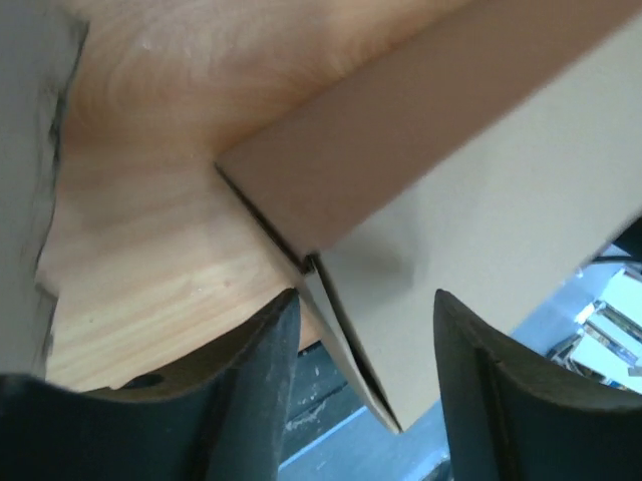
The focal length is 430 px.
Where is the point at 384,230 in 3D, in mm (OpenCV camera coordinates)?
(19, -3, 125)

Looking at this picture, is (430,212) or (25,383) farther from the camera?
(430,212)

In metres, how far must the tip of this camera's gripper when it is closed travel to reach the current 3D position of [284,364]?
0.036

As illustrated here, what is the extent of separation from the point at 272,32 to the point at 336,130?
0.118ft

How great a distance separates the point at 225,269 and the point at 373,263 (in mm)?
81

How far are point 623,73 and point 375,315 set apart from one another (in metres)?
0.136

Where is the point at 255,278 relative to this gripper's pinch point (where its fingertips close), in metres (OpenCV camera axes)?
(-0.045, -0.002, 0.053)

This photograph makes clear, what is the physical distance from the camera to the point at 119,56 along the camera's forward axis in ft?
0.396

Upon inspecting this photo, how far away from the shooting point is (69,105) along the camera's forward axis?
0.121 metres

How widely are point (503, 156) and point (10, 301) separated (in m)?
0.163

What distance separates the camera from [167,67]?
12.9 centimetres

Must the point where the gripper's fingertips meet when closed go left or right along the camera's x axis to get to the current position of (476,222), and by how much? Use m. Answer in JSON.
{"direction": "right", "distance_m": 0.041}

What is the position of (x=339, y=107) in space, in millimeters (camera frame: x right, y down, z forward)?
(7, -47, 153)

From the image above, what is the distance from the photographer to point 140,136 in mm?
136

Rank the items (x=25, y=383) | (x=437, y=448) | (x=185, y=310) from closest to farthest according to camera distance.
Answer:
(x=25, y=383) < (x=185, y=310) < (x=437, y=448)

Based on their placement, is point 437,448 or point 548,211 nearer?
point 548,211

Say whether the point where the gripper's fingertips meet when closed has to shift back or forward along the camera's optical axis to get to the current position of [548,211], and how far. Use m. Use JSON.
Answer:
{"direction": "forward", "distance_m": 0.035}

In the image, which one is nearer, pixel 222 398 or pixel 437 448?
pixel 222 398

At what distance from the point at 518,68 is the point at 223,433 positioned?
14.0 cm

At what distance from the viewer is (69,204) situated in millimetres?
137

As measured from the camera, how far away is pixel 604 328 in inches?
29.57

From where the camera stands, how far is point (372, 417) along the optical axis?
1.281 feet

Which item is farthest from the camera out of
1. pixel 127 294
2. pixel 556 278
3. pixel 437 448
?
pixel 437 448

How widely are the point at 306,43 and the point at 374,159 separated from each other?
0.161ft

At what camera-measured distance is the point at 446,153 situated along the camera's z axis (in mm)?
125

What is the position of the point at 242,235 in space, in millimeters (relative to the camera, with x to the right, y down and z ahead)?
(-31, -2, 182)

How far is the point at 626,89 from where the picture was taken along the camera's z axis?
16.6 centimetres
